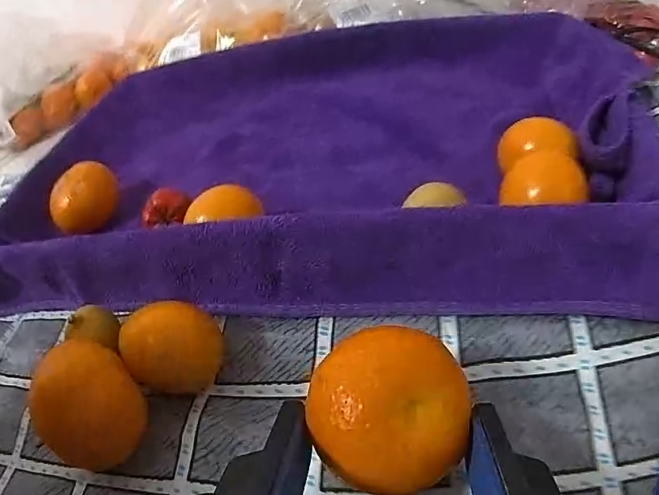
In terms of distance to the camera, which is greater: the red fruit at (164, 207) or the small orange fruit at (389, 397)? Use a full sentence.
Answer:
In this photo, of the red fruit at (164, 207) and the small orange fruit at (389, 397), the more distant one is the red fruit.
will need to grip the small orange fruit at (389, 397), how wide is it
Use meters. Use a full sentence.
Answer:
To grasp the small orange fruit at (389, 397), the gripper must open about 0.037 m.
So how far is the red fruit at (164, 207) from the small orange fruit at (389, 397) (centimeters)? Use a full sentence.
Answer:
The straight-line distance between the red fruit at (164, 207) and the small orange fruit at (389, 397) is 15.2 cm.
